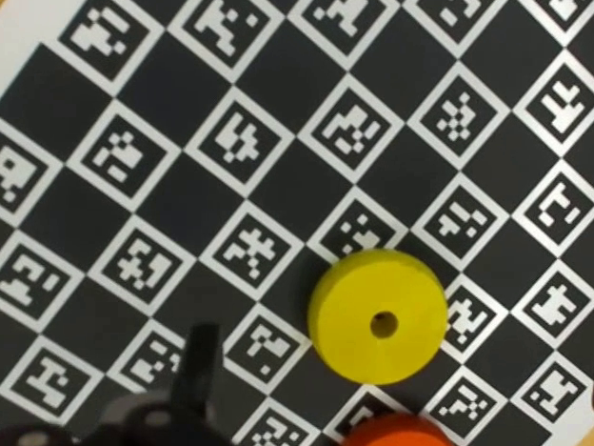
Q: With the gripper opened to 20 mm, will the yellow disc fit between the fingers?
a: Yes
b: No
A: b
